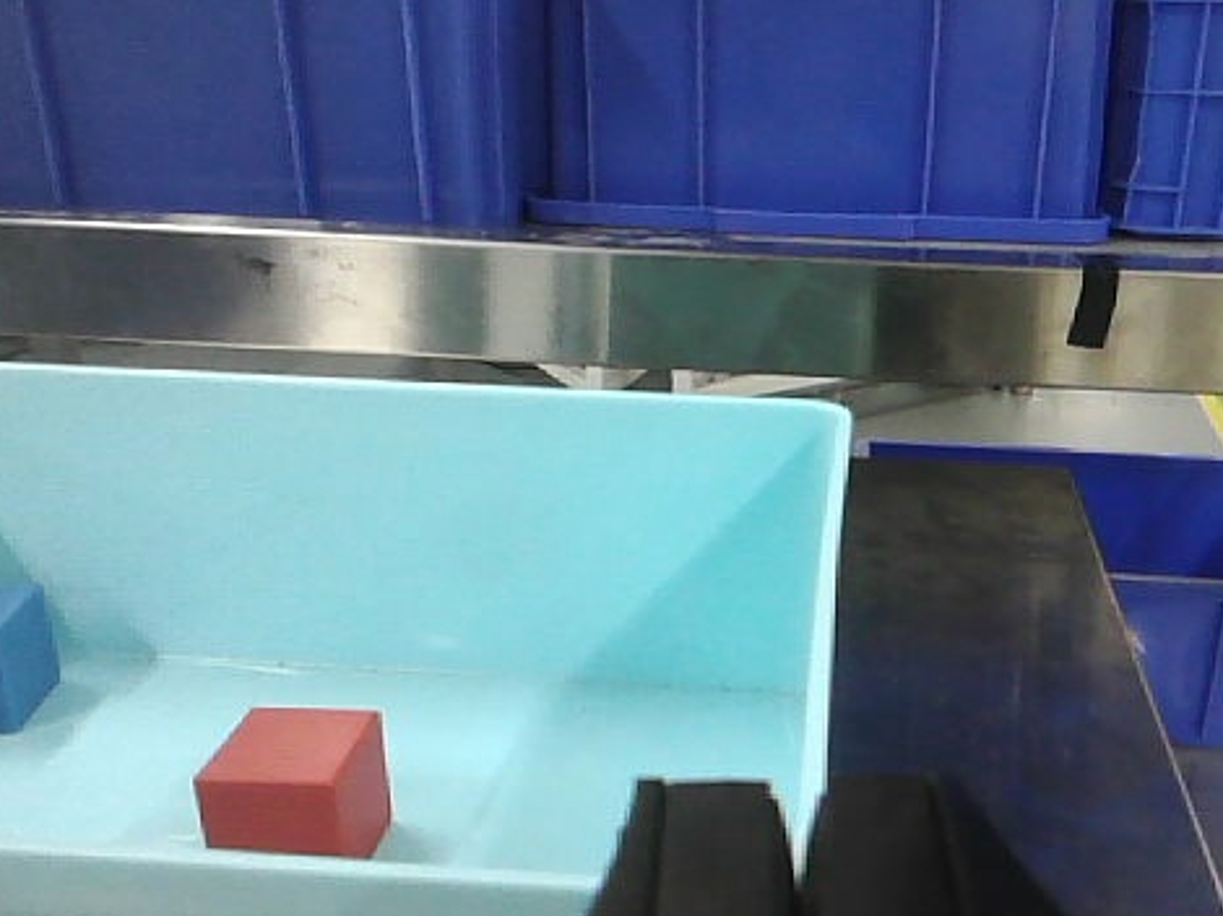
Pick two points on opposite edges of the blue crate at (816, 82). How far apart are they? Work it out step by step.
True size ≈ 32.6 cm
Opposite edges: (552, 77), (1104, 88)
Size in pixels = √((1104 - 552)² + (88 - 77)²) = 552 px
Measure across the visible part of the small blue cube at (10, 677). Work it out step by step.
True size ≈ 4.6 cm
Opposite edges: (10, 584), (10, 732)
Size in pixels = 732 - 584 = 148 px
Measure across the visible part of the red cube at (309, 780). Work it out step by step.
True size ≈ 4.7 cm
Opposite edges: (196, 775), (386, 785)
Size in pixels = √((386 - 196)² + (785 - 775)²) = 190 px
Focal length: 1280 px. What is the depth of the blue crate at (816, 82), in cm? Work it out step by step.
Distance = focal length × true size / size in pixels = 1280 × 32.6 / 552 = 75.6 cm
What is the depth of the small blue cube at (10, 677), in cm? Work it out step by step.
Distance = focal length × true size / size in pixels = 1280 × 4.6 / 148 = 39.8 cm
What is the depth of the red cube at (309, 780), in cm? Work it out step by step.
Distance = focal length × true size / size in pixels = 1280 × 4.7 / 190 = 31.7 cm
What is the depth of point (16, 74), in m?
0.676
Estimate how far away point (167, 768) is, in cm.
37.4
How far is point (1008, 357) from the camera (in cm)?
62.5
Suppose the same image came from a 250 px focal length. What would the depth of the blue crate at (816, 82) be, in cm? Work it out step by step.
Distance = focal length × true size / size in pixels = 250 × 32.6 / 552 = 14.8 cm
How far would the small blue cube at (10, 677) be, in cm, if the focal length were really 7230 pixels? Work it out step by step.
Distance = focal length × true size / size in pixels = 7230 × 4.6 / 148 = 224.7 cm
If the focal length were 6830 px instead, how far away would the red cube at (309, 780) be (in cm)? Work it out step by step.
Distance = focal length × true size / size in pixels = 6830 × 4.7 / 190 = 169.0 cm
